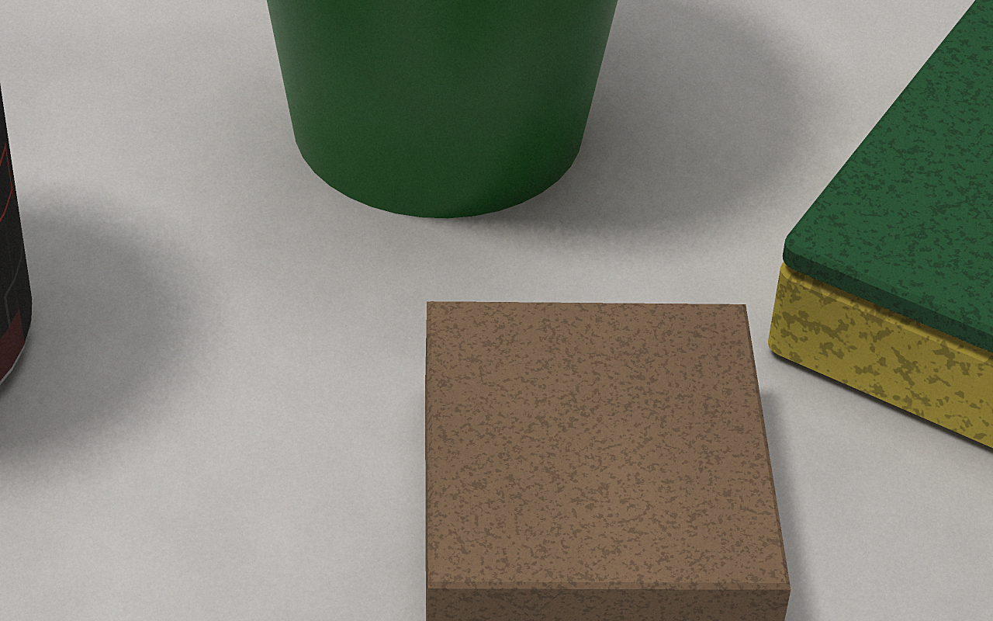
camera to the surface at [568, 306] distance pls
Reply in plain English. Approximately 16.2 inches.
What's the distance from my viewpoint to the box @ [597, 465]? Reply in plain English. 15.1 inches.
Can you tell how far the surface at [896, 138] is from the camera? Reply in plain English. 17.4 inches, roughly.
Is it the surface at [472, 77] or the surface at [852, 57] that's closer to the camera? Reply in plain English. The surface at [472, 77] sits closer.
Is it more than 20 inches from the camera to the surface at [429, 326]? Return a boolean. false
